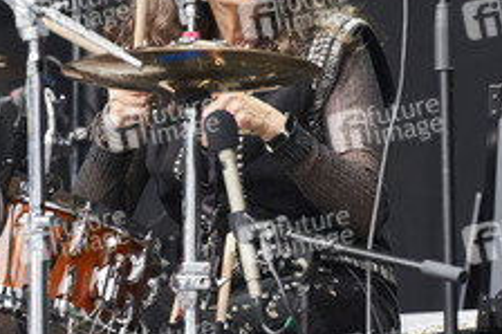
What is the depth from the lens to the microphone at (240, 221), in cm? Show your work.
Edges: (217, 110), (255, 300)
True span across the line of sight ≈ 27.2 cm
Span in pixels = sqrt((255 - 217)^2 + (300 - 110)^2) = 194 px
Focal length ≈ 5610 px
Distance from the camera = focal length * true span / span in pixels = 5610 * 27.2 / 194 = 786.6 cm
